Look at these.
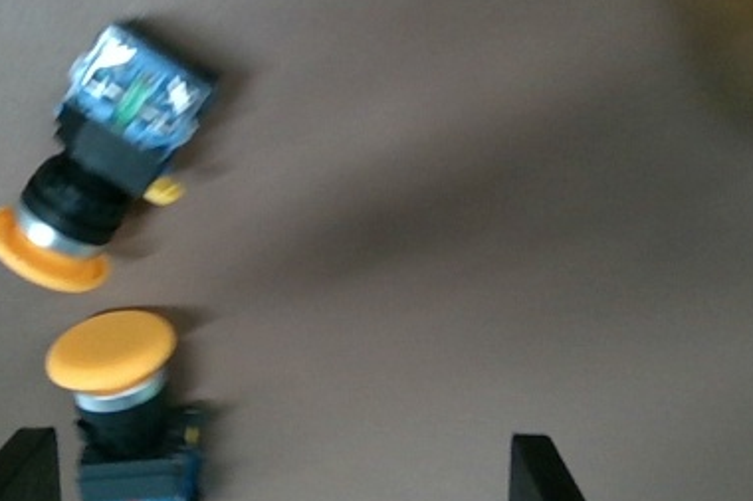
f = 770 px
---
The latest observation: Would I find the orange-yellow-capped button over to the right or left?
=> Left
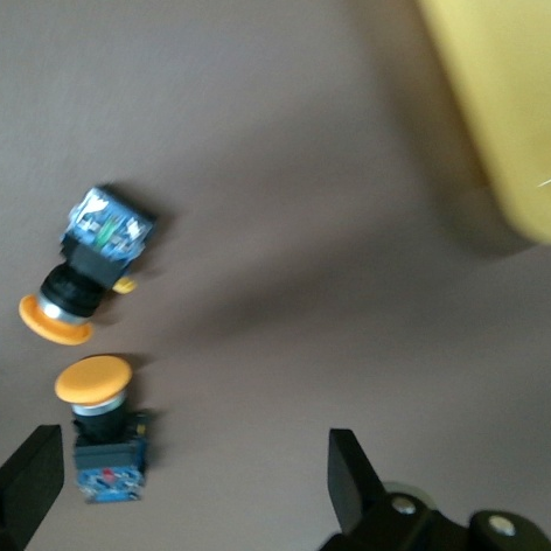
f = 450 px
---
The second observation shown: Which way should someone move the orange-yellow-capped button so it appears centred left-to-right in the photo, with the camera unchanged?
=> Right
